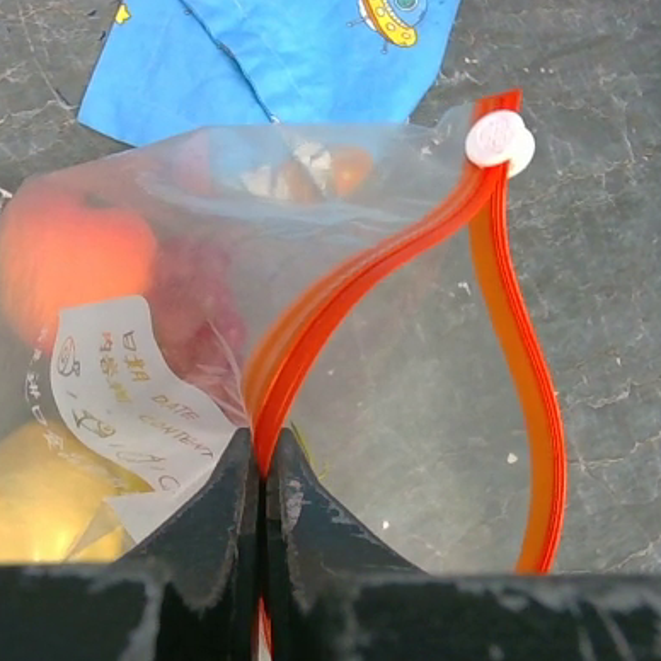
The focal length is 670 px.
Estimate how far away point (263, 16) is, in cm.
38.8
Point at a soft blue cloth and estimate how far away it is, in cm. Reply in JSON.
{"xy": [334, 33], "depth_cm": 39.7}
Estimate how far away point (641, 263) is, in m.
0.471
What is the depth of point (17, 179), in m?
0.345
